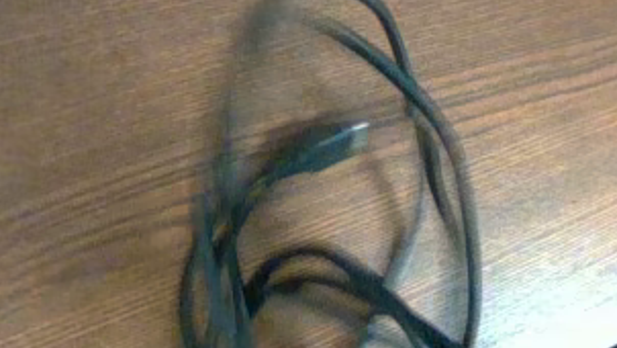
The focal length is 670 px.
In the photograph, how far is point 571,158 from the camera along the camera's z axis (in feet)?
1.271

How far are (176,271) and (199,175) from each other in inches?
1.80

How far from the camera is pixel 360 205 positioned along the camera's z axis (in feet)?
1.103

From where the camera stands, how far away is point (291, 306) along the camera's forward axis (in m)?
0.312

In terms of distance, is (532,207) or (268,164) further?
(532,207)

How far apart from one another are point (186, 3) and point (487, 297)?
8.39 inches

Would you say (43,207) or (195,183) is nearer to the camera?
(43,207)

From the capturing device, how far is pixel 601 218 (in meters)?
0.385

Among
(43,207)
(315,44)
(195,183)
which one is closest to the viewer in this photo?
(43,207)

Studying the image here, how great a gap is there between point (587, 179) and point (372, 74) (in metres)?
0.147

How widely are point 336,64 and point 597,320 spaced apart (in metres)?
0.209

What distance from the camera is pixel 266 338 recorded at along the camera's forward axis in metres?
0.305

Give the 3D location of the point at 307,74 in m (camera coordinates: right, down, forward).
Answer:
(0.000, -0.049, 0.344)

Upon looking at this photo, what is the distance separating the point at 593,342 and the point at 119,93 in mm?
286

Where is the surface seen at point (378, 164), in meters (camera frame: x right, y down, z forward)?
(0.037, -0.004, 0.344)

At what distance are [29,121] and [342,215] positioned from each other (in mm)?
146

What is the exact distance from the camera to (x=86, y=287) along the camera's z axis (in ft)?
0.940

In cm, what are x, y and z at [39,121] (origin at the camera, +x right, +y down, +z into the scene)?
(-11.4, -2.1, 29.7)

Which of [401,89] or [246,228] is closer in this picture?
[246,228]

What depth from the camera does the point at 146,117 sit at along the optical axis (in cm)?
31.2

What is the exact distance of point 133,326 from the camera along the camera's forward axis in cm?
28.8

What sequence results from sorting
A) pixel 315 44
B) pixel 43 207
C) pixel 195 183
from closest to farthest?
pixel 43 207, pixel 195 183, pixel 315 44

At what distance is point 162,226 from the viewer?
303 mm
